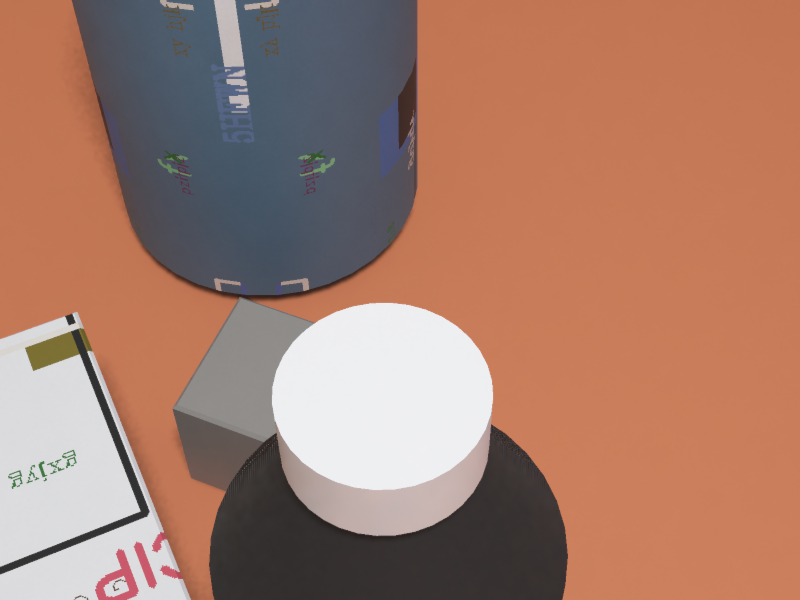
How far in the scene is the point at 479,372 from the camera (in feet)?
0.63

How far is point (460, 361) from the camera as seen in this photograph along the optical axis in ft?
0.63

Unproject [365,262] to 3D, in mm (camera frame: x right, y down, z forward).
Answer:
(-10, -10, 388)

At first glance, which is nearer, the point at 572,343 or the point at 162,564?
the point at 162,564

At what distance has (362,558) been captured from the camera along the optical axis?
0.649ft

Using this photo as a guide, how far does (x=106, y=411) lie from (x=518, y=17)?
0.711ft

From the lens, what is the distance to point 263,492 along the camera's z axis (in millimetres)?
212

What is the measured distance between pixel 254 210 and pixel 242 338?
0.04 m

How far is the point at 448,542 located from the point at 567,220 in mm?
218

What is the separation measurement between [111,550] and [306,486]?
109 mm

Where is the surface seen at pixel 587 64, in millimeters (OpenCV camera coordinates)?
(59, -74, 443)

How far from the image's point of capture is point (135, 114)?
0.34 metres

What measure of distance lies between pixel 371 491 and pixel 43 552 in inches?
4.95

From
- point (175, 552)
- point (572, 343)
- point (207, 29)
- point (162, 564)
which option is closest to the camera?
point (162, 564)

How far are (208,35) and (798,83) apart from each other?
211 millimetres

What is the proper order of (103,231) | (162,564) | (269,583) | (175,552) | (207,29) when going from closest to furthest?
(269,583) < (162,564) < (207,29) < (175,552) < (103,231)

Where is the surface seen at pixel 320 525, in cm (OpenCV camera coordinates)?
(-1.1, 3.2, 19.9)

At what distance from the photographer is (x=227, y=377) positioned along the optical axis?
13.09 inches

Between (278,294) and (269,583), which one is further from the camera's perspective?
(278,294)

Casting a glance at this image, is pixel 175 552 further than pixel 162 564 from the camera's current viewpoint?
Yes

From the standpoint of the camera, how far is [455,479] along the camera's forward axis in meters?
0.19

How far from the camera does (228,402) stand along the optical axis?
1.077 feet

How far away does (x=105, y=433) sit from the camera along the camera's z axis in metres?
0.30
